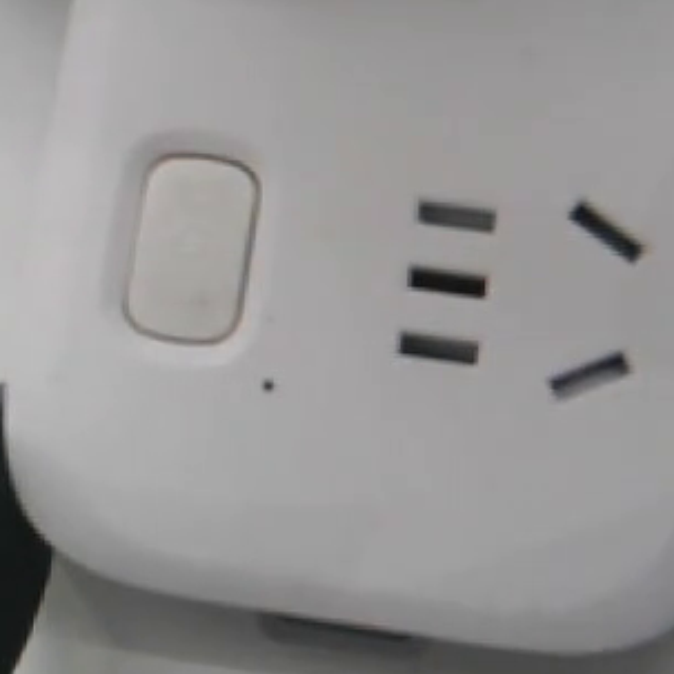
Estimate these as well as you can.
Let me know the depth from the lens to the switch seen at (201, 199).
10 cm.
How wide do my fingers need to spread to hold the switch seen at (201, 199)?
1 cm.
